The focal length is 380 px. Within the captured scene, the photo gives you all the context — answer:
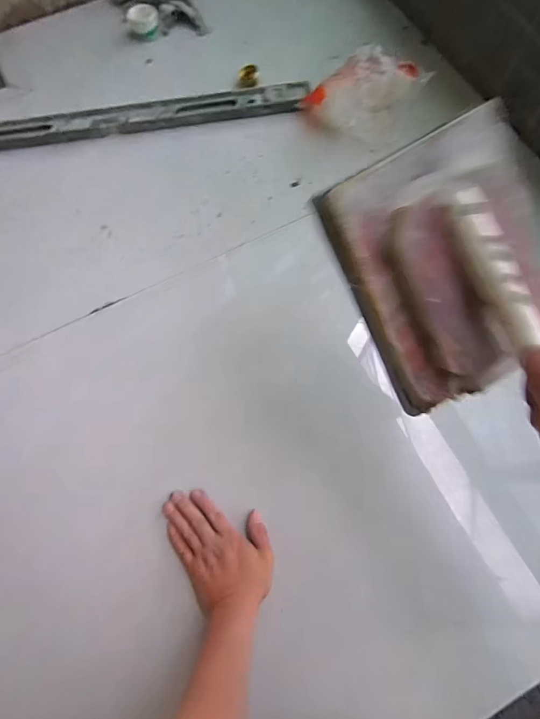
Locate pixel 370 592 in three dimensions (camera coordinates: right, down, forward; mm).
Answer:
(138, 321, 521)

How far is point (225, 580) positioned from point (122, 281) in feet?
1.70

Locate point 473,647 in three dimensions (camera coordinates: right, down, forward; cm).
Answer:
(27.2, 38.6, 50.7)

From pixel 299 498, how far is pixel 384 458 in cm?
14.3

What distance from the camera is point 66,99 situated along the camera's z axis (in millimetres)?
798

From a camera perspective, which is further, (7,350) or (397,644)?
(7,350)

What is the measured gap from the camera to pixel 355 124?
2.377ft

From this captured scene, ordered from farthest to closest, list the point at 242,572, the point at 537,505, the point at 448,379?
the point at 537,505
the point at 242,572
the point at 448,379

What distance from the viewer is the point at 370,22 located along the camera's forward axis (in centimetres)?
83.1

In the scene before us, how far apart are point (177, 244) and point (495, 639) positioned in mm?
779

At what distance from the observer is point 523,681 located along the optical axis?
1.613 ft

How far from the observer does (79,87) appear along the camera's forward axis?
2.638 ft

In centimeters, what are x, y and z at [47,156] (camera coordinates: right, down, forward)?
(-42.5, -38.7, 72.2)

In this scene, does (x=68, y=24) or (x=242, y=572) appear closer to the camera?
(x=242, y=572)

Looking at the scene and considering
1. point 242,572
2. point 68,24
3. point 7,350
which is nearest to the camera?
point 242,572

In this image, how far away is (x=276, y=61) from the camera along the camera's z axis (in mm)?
820

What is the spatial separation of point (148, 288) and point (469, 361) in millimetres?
556

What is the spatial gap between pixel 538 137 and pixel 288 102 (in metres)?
0.47

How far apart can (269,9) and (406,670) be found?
1.25 metres

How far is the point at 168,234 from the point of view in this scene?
70.2 cm

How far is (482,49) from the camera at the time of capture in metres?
0.70

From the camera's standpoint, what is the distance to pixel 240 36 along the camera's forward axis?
2.725ft

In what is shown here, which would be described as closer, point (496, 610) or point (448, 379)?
point (448, 379)
